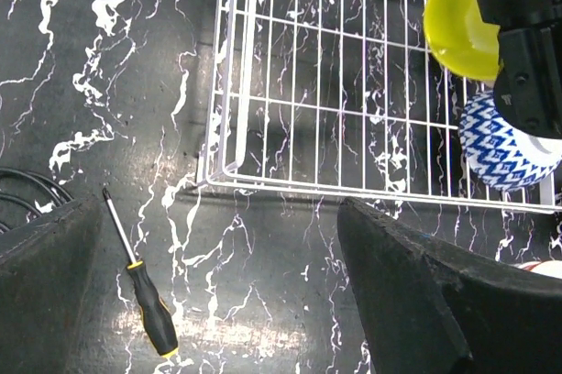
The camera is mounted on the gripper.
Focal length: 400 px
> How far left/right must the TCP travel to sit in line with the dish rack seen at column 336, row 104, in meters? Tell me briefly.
My estimate is 0.127 m right.
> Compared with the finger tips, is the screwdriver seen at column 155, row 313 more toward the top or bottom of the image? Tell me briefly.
The screwdriver seen at column 155, row 313 is closer to the bottom edge than the finger tips.
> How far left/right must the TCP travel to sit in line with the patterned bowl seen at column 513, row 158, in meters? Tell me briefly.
My estimate is 0.293 m right.
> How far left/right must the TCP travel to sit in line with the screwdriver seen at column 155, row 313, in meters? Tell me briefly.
My estimate is 0.058 m left.
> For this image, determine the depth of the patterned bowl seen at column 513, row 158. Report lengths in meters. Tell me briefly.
Depth: 0.394 m.
